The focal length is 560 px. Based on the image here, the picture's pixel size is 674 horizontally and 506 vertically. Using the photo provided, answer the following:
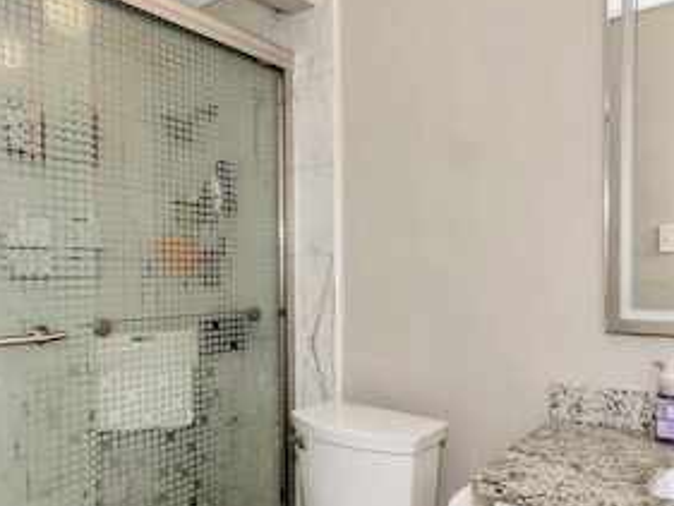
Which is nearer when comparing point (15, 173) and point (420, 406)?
point (15, 173)

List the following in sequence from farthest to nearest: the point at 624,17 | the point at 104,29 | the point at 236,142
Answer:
the point at 236,142, the point at 104,29, the point at 624,17

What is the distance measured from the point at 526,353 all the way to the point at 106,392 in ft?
3.55

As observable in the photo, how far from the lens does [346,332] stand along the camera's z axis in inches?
69.3

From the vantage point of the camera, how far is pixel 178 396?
161cm

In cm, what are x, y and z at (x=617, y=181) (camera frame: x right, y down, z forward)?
(65, -16, 126)

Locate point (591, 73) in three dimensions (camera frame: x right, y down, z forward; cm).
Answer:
(61, -42, 132)

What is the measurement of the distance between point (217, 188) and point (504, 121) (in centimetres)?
86

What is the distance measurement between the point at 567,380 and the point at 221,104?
1.27 meters

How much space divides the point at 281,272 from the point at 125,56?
2.52ft

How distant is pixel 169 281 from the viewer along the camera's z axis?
1.61 metres

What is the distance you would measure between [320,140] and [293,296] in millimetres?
514

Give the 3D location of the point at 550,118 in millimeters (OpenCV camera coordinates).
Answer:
(533, -323, 1373)

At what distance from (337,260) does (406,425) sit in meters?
0.57

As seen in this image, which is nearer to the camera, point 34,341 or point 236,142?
point 34,341

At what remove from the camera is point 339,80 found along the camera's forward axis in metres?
1.80

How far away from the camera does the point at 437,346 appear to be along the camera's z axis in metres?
1.55

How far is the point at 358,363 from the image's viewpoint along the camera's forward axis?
1.72m

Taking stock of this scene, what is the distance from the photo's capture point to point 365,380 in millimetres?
1703

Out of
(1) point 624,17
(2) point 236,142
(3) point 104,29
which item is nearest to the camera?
(1) point 624,17

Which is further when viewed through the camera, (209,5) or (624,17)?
(209,5)

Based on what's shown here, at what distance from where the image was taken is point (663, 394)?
1.13 m

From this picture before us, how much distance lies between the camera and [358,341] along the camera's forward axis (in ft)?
5.66
